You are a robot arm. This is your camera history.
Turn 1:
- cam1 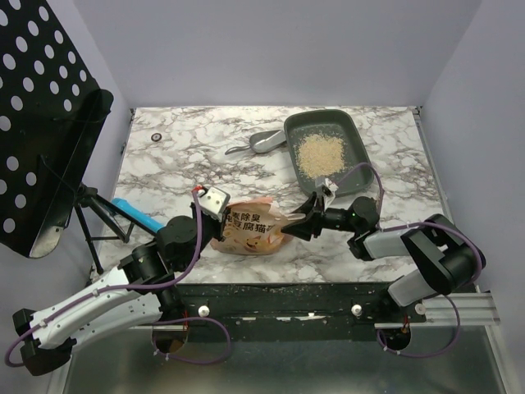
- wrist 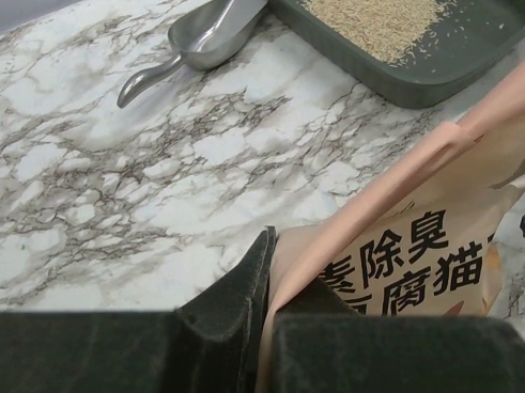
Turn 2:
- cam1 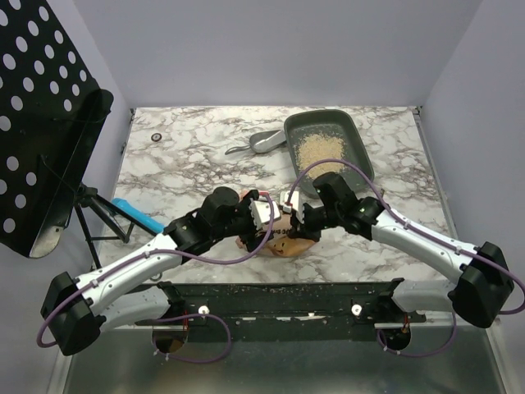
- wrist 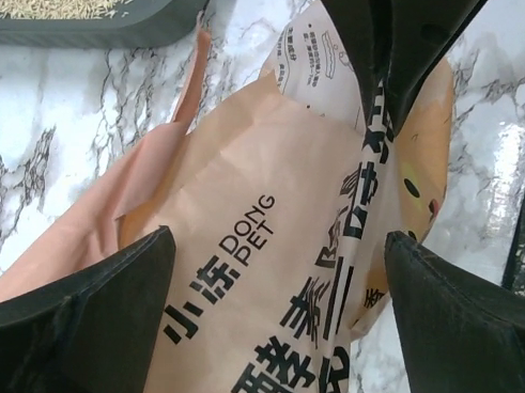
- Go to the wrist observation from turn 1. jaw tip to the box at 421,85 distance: 0.318 m
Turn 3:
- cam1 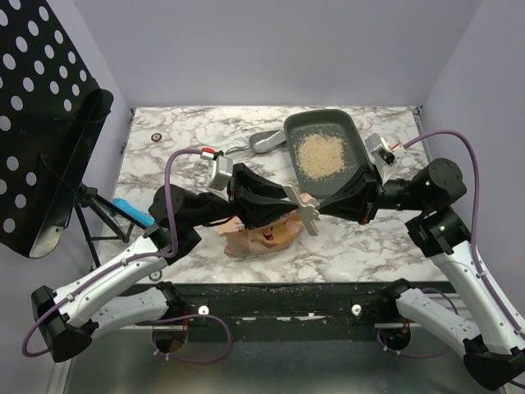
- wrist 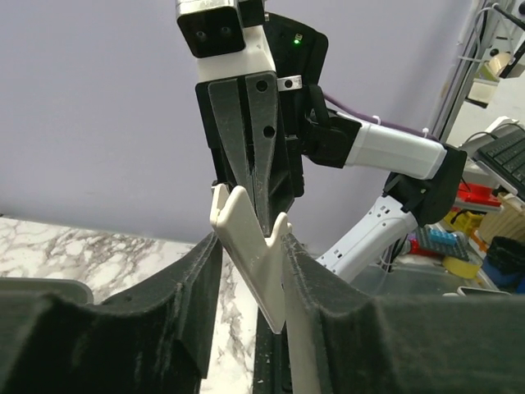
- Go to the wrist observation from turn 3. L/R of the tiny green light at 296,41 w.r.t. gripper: right
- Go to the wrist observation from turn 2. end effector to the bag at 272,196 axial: 0.028 m
